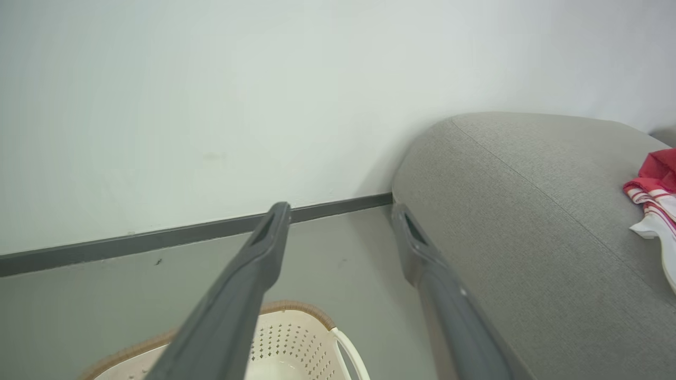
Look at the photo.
The z-distance from the camera to pixel (443, 340) is 0.07 meters.
From where the picture was taken, pixel (575, 204) is about 0.35 meters away.
Along the camera's viewing axis, pixel (599, 215) is 0.33 meters out.
The range from the camera to pixel (413, 326) is 0.51 meters.
From the lens, pixel (388, 81) is about 0.45 meters away.
Taking depth into account, pixel (250, 15) and pixel (413, 326) are 0.59 meters apart.
Seen from the camera, pixel (250, 15) lies at a depth of 0.30 meters.
